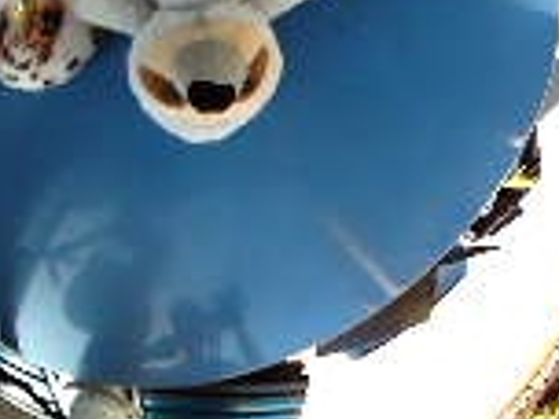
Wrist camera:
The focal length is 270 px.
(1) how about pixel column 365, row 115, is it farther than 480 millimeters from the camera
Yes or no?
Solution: No.
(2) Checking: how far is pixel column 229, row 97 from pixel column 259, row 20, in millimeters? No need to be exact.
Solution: 47 millimeters.
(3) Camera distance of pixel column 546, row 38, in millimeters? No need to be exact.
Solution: 217 millimeters.
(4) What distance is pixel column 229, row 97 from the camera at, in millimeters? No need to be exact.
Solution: 144 millimeters.
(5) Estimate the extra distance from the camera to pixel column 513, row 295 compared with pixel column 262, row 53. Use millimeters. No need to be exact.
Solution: 1580 millimeters.
